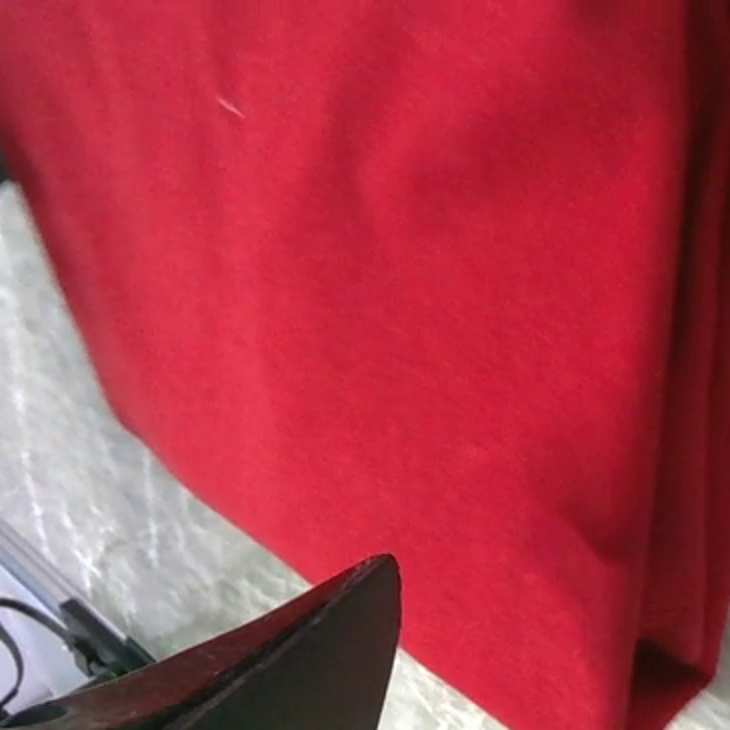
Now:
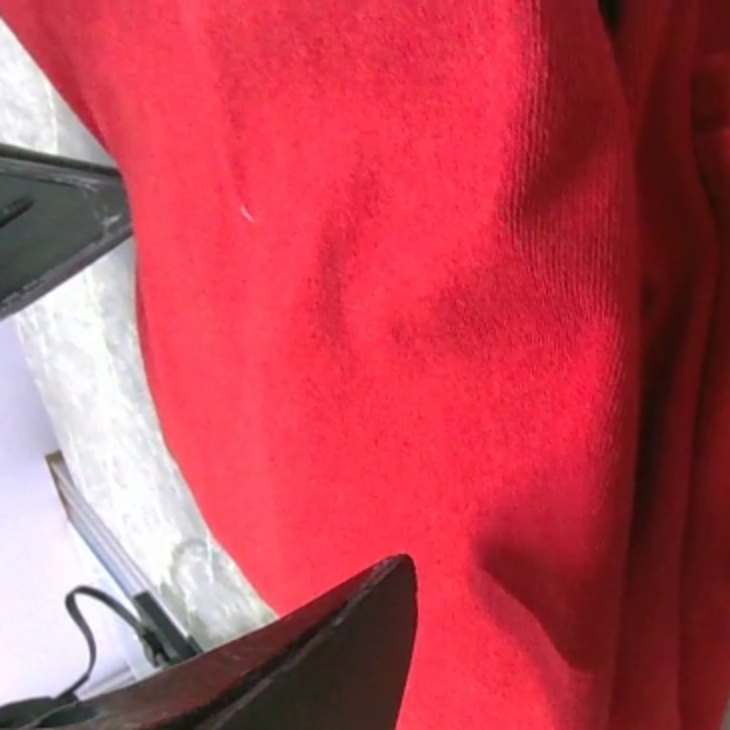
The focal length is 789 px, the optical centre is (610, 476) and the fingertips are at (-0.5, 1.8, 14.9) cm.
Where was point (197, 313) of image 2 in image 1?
[161, 238]
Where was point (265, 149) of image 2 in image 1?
[255, 24]
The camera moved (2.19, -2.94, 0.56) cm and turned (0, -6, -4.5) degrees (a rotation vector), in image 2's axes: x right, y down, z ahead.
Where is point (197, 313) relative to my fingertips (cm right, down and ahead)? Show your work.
Match in image 1: (161, 238)
Lens distortion: small
Corrected for the turn = (161, 238) rotated by (0, 6, 4.5) degrees = (283, 220)
Disparity in y = 220 - 313 = -93 px
Pixels from centre = 220 - 476 = -256 px
Depth = (focal length * move down - pixels from centre * move ahead) / disparity = (789 * (-2.94) - (-256) * 0.56) / (-93) = (-2319.66 - (-143.36)) / (-93) = -2176.3 / (-93) = 23.4 cm
Right of the camera ≈ -12.4 cm
Down from the camera ≈ -4.9 cm
From the fingertips = (right, down, depth) - fingertips = (-12.4, -4.9, 23.4) - (-0.5, 1.8, 14.9) = (-11.9, -6.7, 8.5) cm
Between the fingers? no
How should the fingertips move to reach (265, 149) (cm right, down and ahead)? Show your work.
Match in image 1: (255, 24)
Lens distortion: small
Corrected for the turn = (255, 24) rotated by (0, 6, 4.5) degrees = (385, 19)
Disparity in y = 19 - 149 = -130 px
Pixels from centre = 19 - 476 = -457 px
Depth = (focal length * move down - pixels from centre * move ahead) / disparity = (789 * (-2.94) - (-457) * 0.56) / (-130) = (-2319.66 - (-255.92)) / (-130) = -2063.74 / (-130) = 15.9 cm
Right of the camera = (x - centre x) * depth / focal length = (265 - 610) * 15.9 / 789 = -7.0 cm
Down from the camera = (y - centre y) * depth / focal length = (149 - 476) * 15.9 / 789 = -6.6 cm
From the fingertips = (right, down, depth) - fingertips = (-7.0, -6.6, 15.9) - (-0.5, 1.8, 14.9) = (-6.5, -8.4, 1.0) cm
Between the fingers? no
